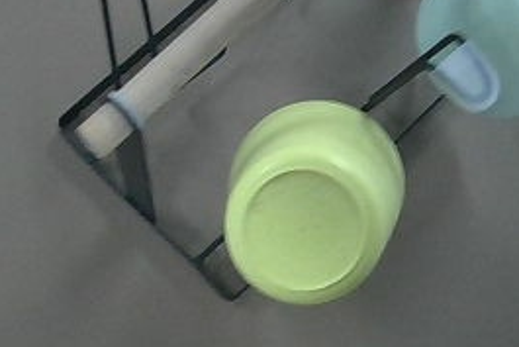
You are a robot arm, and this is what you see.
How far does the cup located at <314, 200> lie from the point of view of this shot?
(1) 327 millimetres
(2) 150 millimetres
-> 1
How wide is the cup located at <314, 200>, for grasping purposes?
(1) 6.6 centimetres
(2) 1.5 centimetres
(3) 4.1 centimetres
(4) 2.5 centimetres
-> 1
